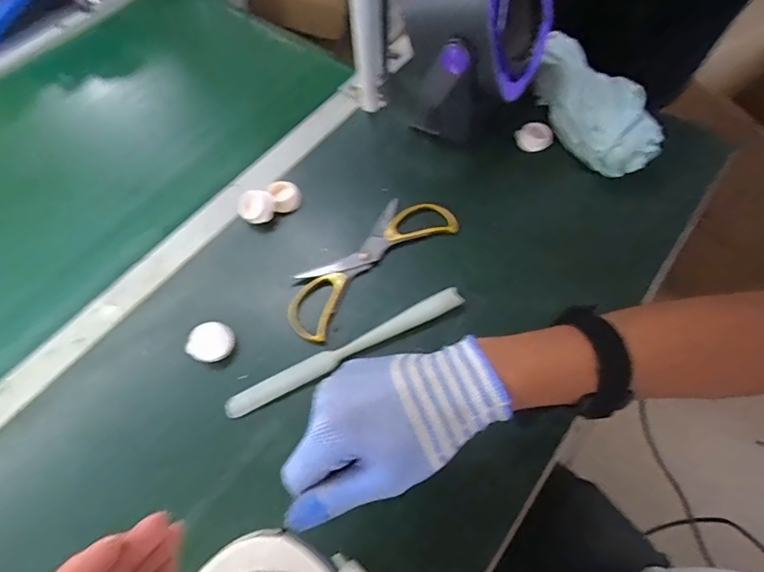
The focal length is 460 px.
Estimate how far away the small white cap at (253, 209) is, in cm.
51.7
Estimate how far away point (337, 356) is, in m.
0.434
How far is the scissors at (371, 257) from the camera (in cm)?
48.9
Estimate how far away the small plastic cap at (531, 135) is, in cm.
56.6
